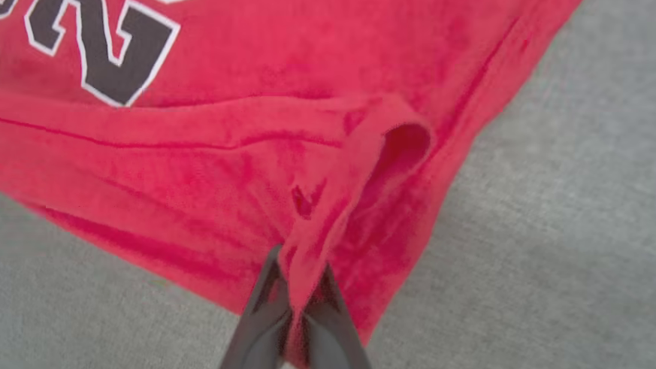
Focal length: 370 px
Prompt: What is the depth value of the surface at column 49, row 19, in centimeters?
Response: I'd say 16 centimeters.

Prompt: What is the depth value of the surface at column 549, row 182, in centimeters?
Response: I'd say 14 centimeters.

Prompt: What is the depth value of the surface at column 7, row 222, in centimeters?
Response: I'd say 17 centimeters.

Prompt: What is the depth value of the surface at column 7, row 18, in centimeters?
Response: I'd say 17 centimeters.

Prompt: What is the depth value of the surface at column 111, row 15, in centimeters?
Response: I'd say 16 centimeters.

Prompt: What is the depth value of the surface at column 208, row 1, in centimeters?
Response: I'd say 15 centimeters.

